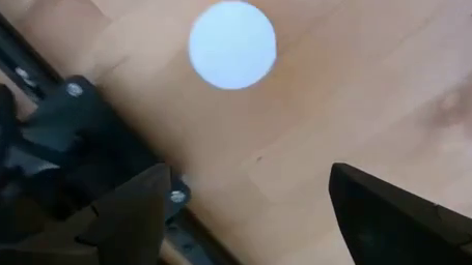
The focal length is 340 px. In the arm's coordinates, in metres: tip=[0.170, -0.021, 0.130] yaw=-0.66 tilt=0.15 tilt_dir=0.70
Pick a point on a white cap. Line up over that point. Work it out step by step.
White cap: pixel (232, 45)
Spot straight below the gripper: (226, 109)
Offset right in the image ≈ -0.002 m
Offset up in the image ≈ 0.044 m
Image right, in the arm's axes = (cos(yaw), sin(yaw)) = (cos(-0.66), sin(-0.66)) = (0.790, -0.613)
Image up, in the arm's axes = (-sin(yaw), cos(yaw)) = (0.613, 0.790)
Move = offset right × image right + offset up × image up = -0.002 × (0.790, -0.613) + 0.044 × (0.613, 0.790) = (0.025, 0.036) m
New position = tip + move = (0.170, -0.021) + (0.025, 0.036) = (0.195, 0.015) m
Distance to move = √(0.025² + 0.036²) = 0.044 m
Lined up before moving (within 0.02 m)? 0.044 ≥ 0.02, so no
